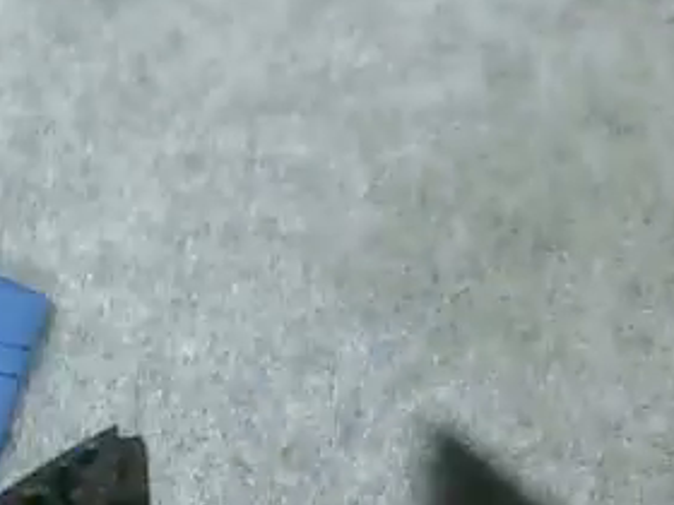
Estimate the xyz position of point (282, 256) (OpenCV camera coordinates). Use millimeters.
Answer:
(-11, 1, 232)

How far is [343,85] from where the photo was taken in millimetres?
238

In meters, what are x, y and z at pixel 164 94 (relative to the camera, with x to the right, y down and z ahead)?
(-0.036, -0.033, 0.229)

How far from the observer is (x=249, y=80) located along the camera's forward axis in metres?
0.234

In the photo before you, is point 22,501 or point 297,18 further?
point 297,18

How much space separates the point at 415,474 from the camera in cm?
23.3

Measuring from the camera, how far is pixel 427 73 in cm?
24.3

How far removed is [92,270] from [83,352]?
0.017 metres

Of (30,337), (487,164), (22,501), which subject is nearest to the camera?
(22,501)

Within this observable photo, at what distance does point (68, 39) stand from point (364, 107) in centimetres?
6.4

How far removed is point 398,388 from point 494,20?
3.28 inches

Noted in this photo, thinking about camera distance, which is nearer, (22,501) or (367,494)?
(22,501)

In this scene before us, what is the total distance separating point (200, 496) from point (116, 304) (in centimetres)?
4.4

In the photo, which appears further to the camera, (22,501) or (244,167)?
(244,167)

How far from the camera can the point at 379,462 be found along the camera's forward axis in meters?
0.233

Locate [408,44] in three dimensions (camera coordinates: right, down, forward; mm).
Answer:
(15, -45, 242)

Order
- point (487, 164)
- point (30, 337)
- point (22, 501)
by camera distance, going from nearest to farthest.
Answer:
point (22, 501)
point (30, 337)
point (487, 164)

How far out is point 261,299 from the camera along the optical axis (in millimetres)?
230

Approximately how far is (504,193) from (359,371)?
0.050 m

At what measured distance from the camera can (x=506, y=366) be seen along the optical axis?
241mm

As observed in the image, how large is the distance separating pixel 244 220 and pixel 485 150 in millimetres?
55

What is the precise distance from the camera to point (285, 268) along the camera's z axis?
232 millimetres

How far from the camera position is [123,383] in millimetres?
221
